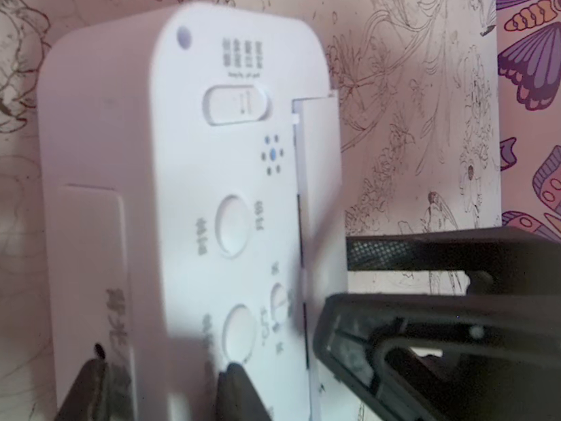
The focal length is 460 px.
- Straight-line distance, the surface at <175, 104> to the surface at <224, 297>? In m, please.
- ~0.04 meters
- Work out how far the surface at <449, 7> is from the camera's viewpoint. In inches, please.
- ~18 inches
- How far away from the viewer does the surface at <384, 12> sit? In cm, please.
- ~31 centimeters
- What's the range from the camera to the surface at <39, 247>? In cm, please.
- ~11 centimeters
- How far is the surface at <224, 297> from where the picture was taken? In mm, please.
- ~100 millimeters
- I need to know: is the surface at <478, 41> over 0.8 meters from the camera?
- No
